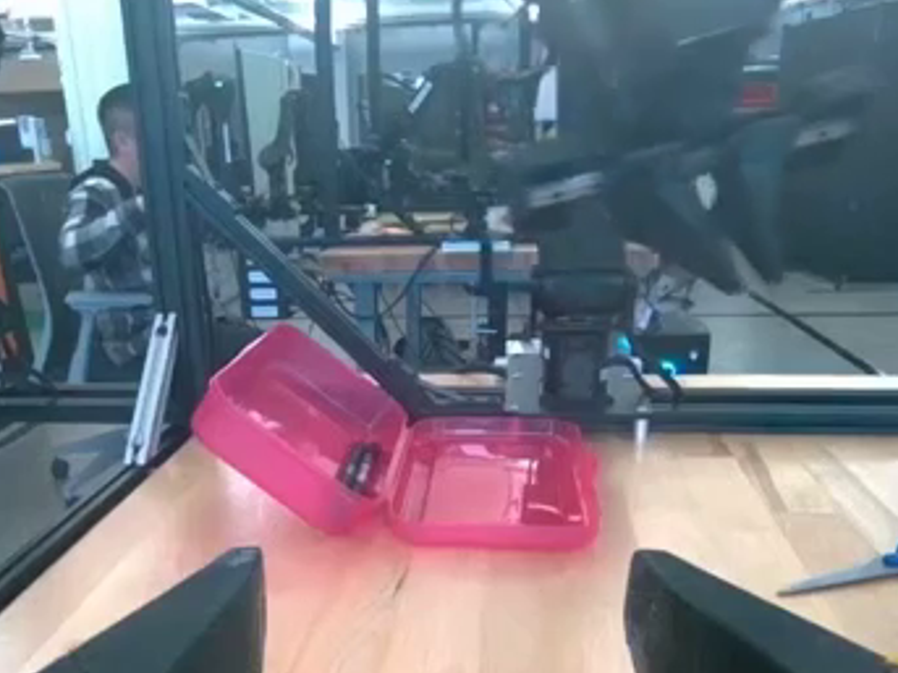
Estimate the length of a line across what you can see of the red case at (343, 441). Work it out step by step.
True span ≈ 26.8 cm
Edge pixels: (207, 394), (596, 529)
Apparent span = √((596 − 207)² + (529 − 394)²) = 412 px
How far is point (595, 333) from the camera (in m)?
0.727
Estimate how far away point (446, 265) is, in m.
1.974
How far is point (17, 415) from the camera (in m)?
0.846
